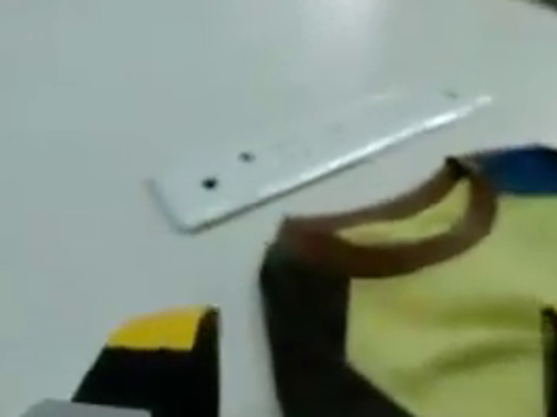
**For this image, is the camera closer to the brown collar seen at (x=380, y=242) or not, when compared with the yellow garment seen at (x=463, y=304)?
A) No
B) Yes**
A

**Guess how far the black sleeve seen at (x=319, y=409) is from the lens.
A) 5.9 inches
B) 11.7 inches
C) 3.0 inches**
A

**I need to know which is nearer the camera, pixel (x=49, y=273) or pixel (x=281, y=340).
A) pixel (x=281, y=340)
B) pixel (x=49, y=273)**
A

**Identify the one closer to the camera: pixel (x=235, y=15) or pixel (x=256, y=164).
A) pixel (x=256, y=164)
B) pixel (x=235, y=15)**
A

**I want to know how far pixel (x=377, y=59) is from the camera.
A) 25.4 inches
B) 16.1 inches**
B

**delta depth pixel (x=380, y=89) vs pixel (x=333, y=191)?
A) 6.0 inches
B) 4.0 inches**
B

**Now find how far the brown collar seen at (x=380, y=242) is from the yellow garment seen at (x=463, y=304).
A) 2.1 inches
B) 4.1 inches**
A

